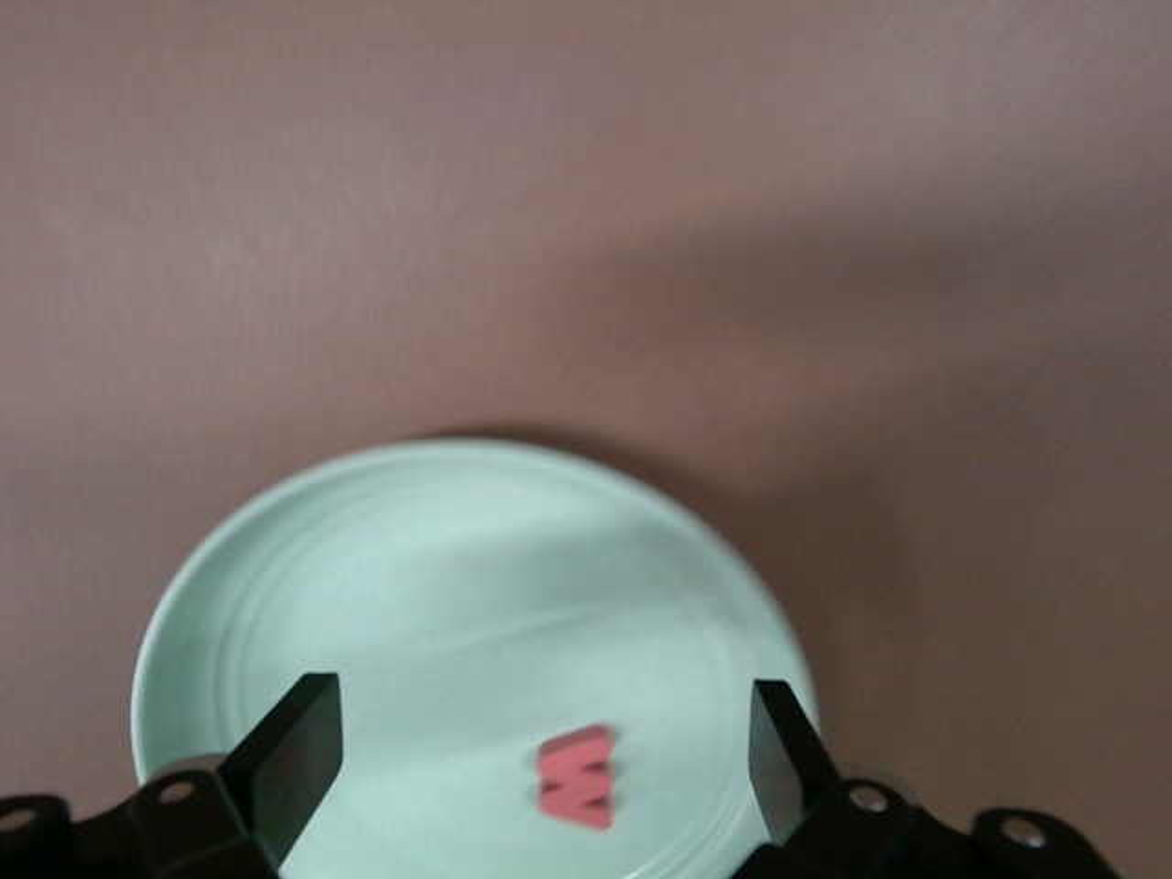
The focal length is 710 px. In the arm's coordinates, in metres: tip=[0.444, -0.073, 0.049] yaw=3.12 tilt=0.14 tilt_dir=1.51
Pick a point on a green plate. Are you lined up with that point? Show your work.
Green plate: at (502, 596)
Spot straight below the gripper: (558, 609)
Offset right in the picture: about -0.017 m
Offset up in the picture: about 0.005 m
Picture right, in the arm's axes = (cos(yaw), sin(yaw)) = (cos(3.12), sin(3.12)) = (-1.000, 0.022)
Picture up, in the arm's axes = (-sin(yaw), cos(yaw)) = (-0.022, -1.000)
Move = offset right * picture right + offset up * picture up = -0.017 * (-1.000, 0.022) + 0.005 * (-0.022, -1.000) = (0.017, -0.005) m
Target = tip + move = (0.444, -0.073) + (0.017, -0.005) = (0.461, -0.078) m
Distance to move = sqrt(0.017^2 + (-0.005)^2) = 0.018 m
Lined up (within 0.02 m)? 0.018 < 0.02, so yes
